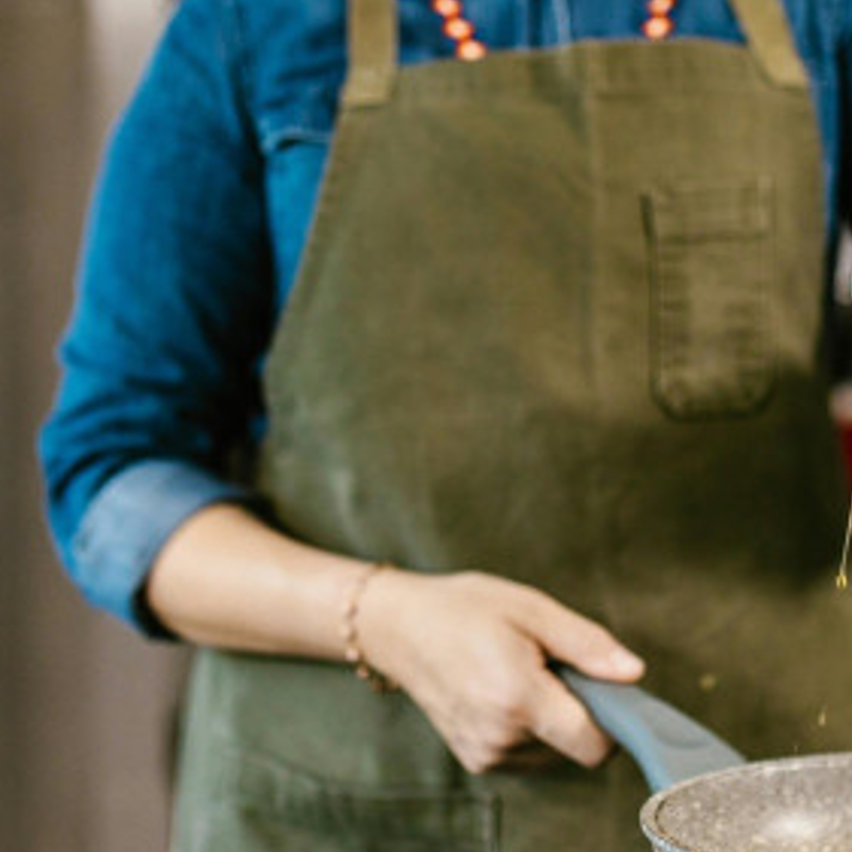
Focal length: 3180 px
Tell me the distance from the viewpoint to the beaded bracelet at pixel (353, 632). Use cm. 151.8 cm
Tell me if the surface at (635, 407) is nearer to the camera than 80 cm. Nope
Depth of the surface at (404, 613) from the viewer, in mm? 1479 mm
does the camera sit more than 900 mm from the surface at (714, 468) Yep
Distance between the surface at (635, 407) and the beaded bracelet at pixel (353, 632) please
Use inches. 7.4 in
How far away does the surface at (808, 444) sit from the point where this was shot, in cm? 165.0 cm
